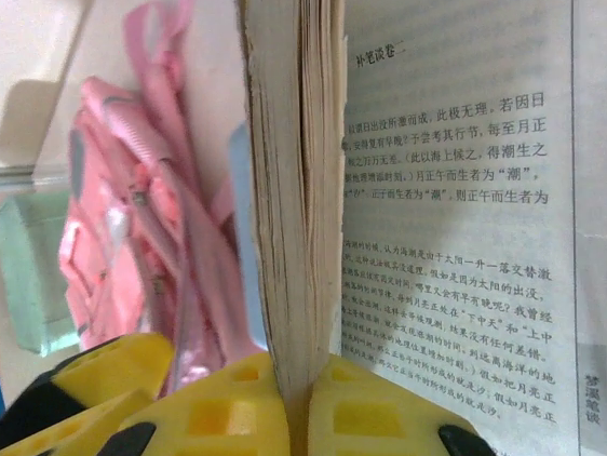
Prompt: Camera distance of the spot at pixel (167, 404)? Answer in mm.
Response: 69 mm.

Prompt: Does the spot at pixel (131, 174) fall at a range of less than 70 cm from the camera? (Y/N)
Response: Y.

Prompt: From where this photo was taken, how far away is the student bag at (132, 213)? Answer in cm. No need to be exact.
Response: 40 cm.

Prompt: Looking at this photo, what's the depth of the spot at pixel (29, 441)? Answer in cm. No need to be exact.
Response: 16 cm.

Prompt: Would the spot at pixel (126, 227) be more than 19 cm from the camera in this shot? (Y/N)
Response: Y.

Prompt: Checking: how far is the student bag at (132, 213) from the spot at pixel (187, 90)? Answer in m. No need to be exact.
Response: 0.13 m.

